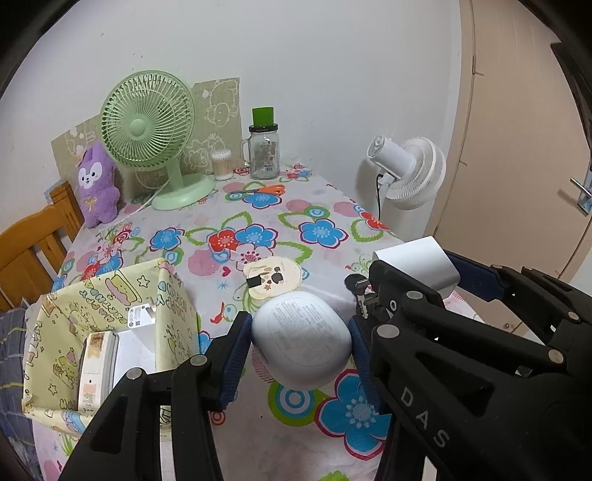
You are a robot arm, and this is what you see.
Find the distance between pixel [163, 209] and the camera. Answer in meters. around 0.451 m
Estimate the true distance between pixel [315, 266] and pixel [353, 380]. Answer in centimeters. around 16.9 cm
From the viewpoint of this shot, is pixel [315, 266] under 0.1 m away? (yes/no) no
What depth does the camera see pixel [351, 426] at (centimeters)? around 16.5 cm
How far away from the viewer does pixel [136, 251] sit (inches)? around 13.5 in
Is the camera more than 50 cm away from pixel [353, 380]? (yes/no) no
